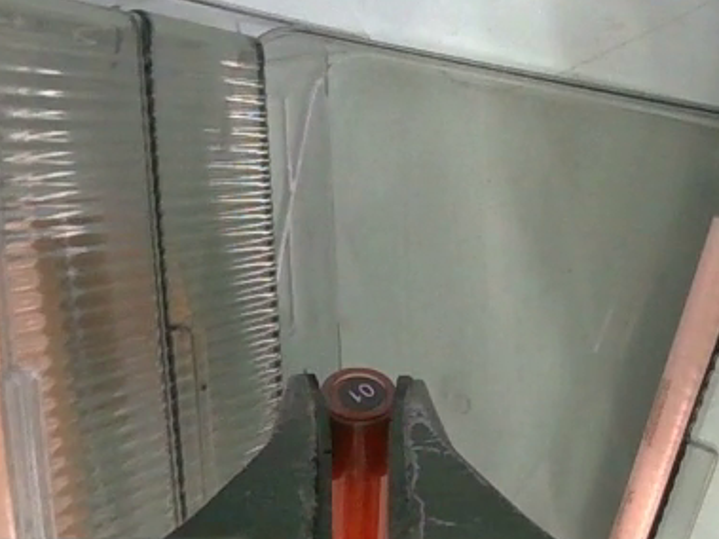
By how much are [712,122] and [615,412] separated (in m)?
0.099

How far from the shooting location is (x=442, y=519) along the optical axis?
81 mm

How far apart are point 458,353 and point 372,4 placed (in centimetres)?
13.3

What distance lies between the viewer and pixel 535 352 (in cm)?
28.5

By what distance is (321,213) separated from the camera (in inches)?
12.76

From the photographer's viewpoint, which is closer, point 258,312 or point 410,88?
point 258,312

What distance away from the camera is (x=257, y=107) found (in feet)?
0.848

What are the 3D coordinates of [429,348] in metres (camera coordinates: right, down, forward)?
(0.027, 0.030, 0.307)

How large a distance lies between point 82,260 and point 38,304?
0.016m

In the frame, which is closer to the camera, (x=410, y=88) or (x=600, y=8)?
(x=600, y=8)

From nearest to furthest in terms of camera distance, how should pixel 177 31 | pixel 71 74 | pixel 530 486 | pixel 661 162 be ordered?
pixel 71 74 < pixel 177 31 < pixel 661 162 < pixel 530 486

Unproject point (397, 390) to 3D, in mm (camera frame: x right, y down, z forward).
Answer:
(6, 19, 130)

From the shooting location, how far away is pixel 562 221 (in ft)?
0.904

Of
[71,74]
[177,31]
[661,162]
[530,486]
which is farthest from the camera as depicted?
[530,486]

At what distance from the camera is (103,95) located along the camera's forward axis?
0.675 ft

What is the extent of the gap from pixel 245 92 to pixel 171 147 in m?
0.038

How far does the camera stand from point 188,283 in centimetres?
23.2

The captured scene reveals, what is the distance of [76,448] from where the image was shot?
205mm

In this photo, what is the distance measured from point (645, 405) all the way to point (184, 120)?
0.565ft

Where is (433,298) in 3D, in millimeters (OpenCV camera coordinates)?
(28, 11, 303)

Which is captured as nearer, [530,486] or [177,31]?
[177,31]

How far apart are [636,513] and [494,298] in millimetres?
87

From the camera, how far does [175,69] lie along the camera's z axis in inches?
8.88
